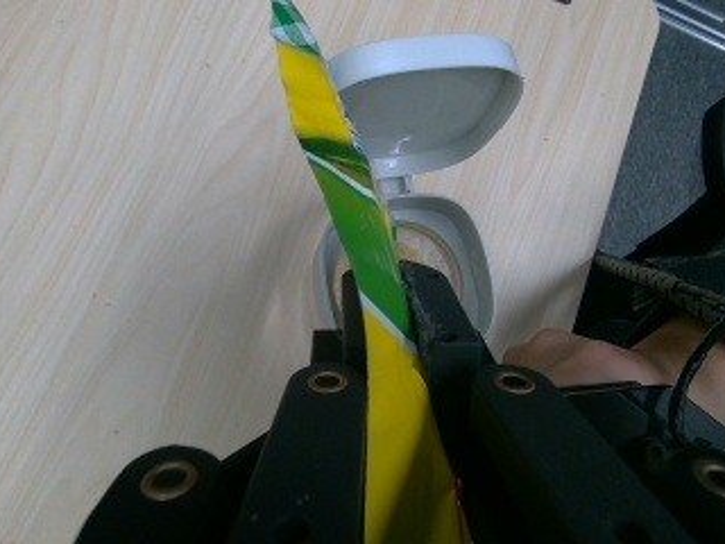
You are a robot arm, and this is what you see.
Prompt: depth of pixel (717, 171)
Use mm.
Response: 326

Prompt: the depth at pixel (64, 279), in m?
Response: 0.288

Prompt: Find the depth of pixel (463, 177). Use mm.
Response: 335

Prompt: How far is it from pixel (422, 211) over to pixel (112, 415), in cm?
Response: 21.2

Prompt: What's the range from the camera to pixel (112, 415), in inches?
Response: 11.0

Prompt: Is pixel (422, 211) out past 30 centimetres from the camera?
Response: No.

